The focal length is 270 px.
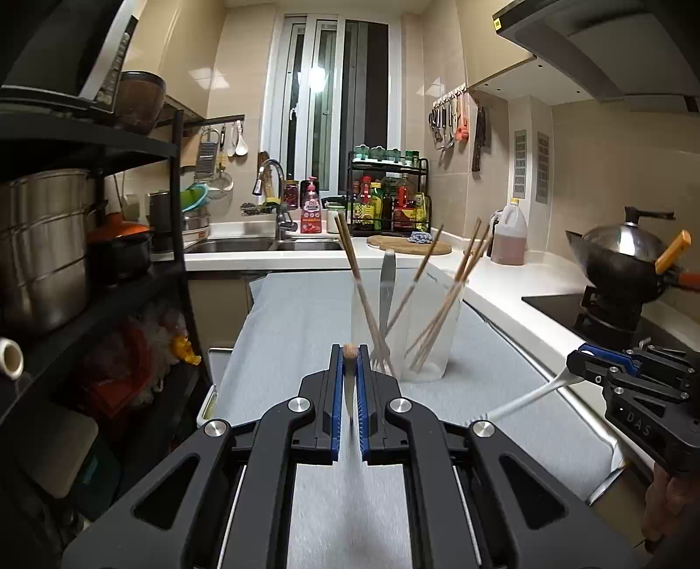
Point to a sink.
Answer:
[263, 245]

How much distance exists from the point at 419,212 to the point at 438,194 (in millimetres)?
134

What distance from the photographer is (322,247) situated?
120.1 cm

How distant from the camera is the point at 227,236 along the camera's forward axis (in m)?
1.276

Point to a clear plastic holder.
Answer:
(407, 333)

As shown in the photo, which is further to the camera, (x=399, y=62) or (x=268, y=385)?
(x=399, y=62)

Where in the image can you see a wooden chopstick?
(349, 350)

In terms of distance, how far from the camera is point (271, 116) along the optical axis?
1.254 m

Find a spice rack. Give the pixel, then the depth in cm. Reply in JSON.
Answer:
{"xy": [390, 197], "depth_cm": 129.0}

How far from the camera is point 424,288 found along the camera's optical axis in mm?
321

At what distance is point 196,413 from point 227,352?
0.262 meters

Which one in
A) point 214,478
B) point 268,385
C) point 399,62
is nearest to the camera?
point 214,478

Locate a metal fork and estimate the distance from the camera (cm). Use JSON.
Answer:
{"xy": [387, 280], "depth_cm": 31.0}

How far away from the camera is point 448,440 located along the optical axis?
0.066 metres

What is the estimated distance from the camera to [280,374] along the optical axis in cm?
37.3

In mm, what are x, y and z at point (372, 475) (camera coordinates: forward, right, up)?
(220, 23, -191)

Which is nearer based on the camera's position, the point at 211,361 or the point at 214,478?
the point at 214,478

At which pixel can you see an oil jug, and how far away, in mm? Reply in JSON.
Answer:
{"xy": [510, 237], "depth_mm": 844}

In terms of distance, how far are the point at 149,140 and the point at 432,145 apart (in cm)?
122.7

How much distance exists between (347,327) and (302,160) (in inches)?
46.21

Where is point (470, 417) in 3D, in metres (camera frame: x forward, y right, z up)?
(0.292, 0.154, -0.170)

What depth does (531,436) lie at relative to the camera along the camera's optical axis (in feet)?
0.793

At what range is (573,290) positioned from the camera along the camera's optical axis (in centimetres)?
62.1
